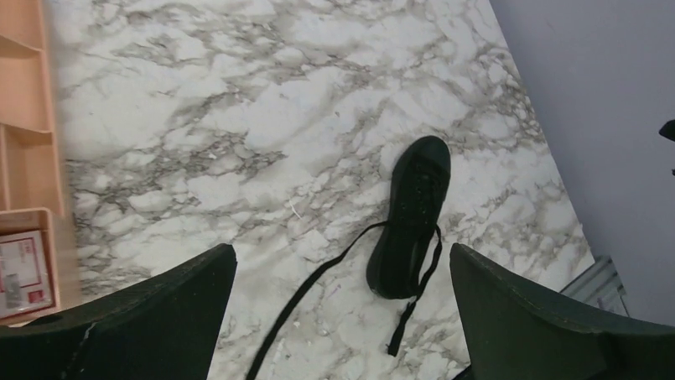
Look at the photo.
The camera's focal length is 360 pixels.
The lateral shift required before the jaws line up with the black shoe near (421, 172) is 0.097 m right.
The approach-axis offset between the TCP and the black shoe near (421, 172) is 0.285 m.
